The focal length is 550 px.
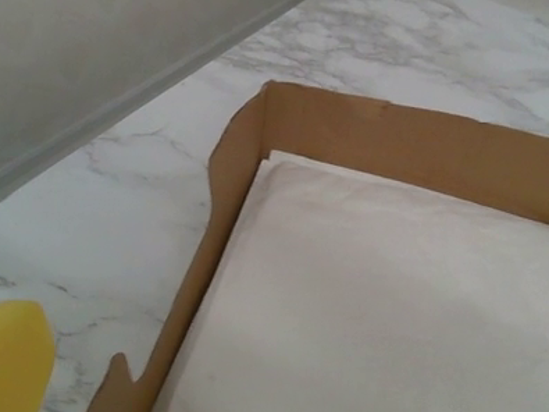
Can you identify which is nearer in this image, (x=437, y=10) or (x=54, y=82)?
(x=54, y=82)

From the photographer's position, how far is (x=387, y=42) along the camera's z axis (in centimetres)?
41.0

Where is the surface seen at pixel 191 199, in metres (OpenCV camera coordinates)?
(-0.041, -0.004, 0.278)

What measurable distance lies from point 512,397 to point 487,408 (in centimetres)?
1.4

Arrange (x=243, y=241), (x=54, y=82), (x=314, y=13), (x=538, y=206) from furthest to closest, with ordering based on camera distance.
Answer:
(x=314, y=13) → (x=54, y=82) → (x=538, y=206) → (x=243, y=241)

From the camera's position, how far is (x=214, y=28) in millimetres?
454

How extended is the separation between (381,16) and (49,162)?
0.280 metres

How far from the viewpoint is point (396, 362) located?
214 millimetres

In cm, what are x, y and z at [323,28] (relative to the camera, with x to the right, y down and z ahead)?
(3.8, -13.9, 41.7)

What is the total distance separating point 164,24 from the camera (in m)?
0.400

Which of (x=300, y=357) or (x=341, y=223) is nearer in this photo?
(x=300, y=357)

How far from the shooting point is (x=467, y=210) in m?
0.272

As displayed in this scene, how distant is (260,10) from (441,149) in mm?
299

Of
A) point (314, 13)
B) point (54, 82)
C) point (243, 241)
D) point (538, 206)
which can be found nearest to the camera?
point (243, 241)

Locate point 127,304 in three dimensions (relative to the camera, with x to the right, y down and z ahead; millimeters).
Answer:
(-60, 40, 232)

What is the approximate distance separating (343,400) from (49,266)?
0.443 feet

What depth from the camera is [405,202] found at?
10.67 inches

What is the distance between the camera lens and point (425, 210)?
0.882 ft

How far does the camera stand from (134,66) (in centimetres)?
39.4

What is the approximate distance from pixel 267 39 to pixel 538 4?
29.0cm

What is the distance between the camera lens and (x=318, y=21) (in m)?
0.423

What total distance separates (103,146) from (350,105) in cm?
13.6
